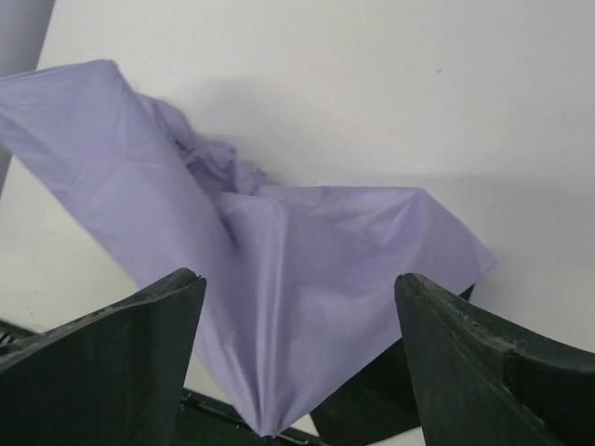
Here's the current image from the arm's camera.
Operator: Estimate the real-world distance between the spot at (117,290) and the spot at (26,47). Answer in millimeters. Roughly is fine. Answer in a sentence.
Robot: They're about 552mm apart.
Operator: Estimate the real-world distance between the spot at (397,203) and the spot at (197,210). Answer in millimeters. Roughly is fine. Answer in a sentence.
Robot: They're about 145mm apart.
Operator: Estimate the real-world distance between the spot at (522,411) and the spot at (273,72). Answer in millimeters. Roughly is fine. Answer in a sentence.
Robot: They're about 575mm apart.
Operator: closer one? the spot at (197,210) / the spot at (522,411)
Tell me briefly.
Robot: The spot at (522,411), I think.
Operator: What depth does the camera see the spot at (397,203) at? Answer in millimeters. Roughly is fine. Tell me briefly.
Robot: 299mm or so.
